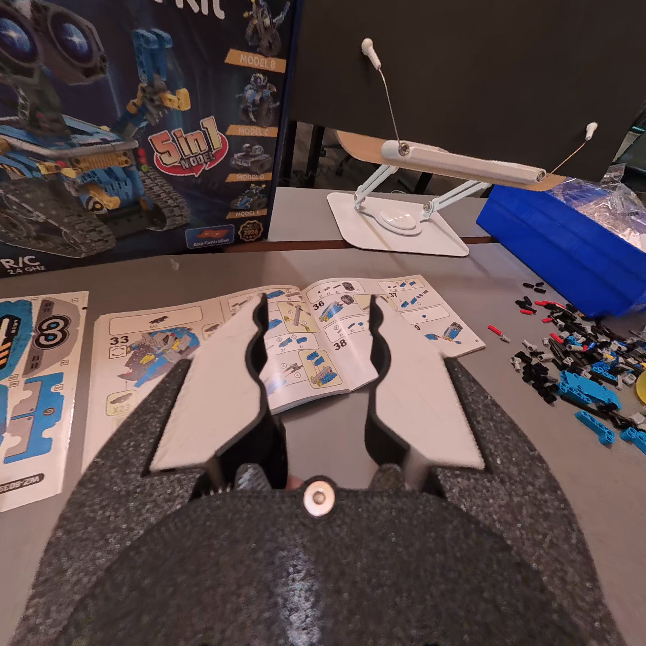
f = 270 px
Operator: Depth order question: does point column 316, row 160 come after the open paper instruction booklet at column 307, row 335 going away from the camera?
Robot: yes
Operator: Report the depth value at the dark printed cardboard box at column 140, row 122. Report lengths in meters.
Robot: Roughly 0.198 meters from the viewpoint.
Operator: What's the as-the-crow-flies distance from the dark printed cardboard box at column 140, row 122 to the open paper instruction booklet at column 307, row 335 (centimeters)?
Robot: About 20.5 centimeters apart.
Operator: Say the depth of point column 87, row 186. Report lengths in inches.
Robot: Roughly 8.4 inches from the viewpoint.
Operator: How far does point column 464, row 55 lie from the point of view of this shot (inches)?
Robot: Estimated at 10.4 inches.
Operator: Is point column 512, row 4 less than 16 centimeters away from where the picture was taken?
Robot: no
